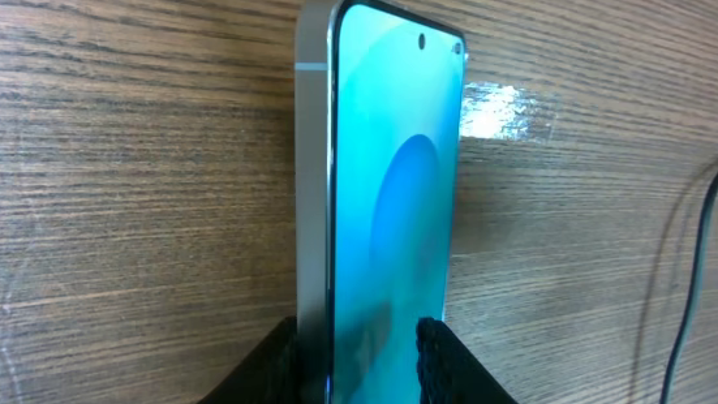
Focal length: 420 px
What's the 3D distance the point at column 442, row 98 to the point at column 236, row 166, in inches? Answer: 2.1 in.
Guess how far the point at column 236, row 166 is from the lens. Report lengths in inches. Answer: 4.1 in.
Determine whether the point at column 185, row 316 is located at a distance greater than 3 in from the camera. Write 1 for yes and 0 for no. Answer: 1
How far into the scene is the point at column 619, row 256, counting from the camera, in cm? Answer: 18.8 cm.
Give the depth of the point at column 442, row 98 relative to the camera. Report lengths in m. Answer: 0.101 m.
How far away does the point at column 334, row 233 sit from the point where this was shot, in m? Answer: 0.077 m.
